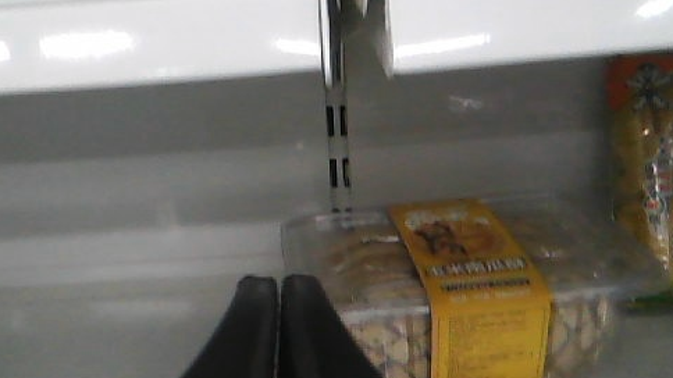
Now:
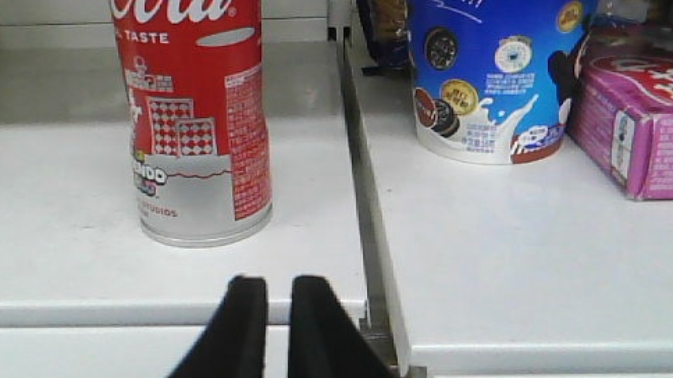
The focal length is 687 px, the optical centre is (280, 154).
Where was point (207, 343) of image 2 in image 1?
on the gripper
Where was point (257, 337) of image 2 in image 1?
on the gripper
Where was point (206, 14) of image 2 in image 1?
out of view
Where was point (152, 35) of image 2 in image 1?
out of view
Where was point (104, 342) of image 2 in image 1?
[100, 9]
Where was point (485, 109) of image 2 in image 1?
out of view
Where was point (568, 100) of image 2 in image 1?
out of view
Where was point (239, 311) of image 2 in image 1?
on the gripper
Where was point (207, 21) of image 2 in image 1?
out of view
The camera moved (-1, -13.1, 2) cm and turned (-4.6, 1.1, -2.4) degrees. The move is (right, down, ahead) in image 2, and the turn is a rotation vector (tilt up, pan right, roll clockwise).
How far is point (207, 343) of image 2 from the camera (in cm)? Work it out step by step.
Same point in image 1: it moves with the camera, so can't triangulate
Estimated depth ≈ 9.1 cm
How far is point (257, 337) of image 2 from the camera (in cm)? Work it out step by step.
Same point in image 1: it moves with the camera, so can't triangulate
Estimated depth ≈ 9.5 cm
